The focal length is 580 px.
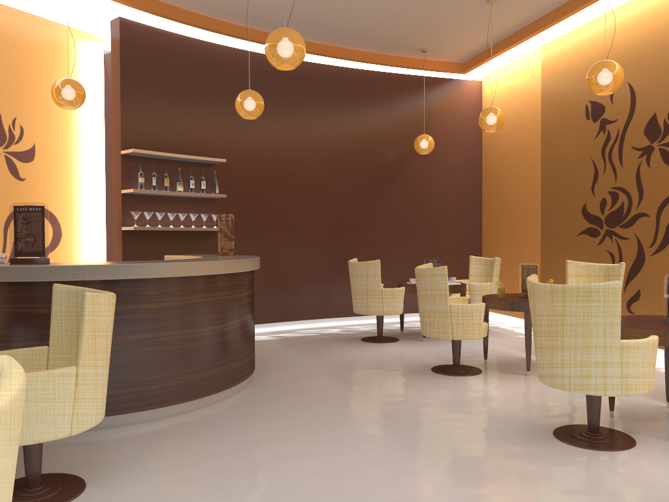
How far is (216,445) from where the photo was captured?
3.54 meters

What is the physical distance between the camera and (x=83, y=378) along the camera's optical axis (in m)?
2.70

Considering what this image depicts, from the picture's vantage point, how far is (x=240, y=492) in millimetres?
2881

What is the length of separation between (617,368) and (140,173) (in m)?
5.30

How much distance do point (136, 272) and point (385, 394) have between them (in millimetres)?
2170

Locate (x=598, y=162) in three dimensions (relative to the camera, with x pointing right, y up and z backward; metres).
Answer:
(3.13, 1.05, -6.88)

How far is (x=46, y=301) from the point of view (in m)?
3.71

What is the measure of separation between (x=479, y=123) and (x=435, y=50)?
2.24 m

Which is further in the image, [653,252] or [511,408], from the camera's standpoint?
[653,252]

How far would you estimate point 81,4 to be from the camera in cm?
643

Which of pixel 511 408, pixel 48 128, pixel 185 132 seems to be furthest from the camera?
pixel 185 132

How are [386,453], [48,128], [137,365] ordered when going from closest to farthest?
[386,453]
[137,365]
[48,128]

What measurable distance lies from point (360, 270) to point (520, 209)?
2.91 m

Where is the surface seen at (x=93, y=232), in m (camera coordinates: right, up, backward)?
(-2.98, 0.23, -7.17)

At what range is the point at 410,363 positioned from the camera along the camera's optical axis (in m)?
5.88

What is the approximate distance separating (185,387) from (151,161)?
3591 millimetres

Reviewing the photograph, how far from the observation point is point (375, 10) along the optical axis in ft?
22.8

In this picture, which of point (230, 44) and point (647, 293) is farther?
point (230, 44)

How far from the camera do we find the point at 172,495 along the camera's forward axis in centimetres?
286

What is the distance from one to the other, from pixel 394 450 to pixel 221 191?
493cm

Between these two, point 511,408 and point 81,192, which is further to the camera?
point 81,192

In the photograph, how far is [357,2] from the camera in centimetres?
673

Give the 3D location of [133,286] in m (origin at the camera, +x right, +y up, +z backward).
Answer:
(-1.36, -0.24, -3.91)
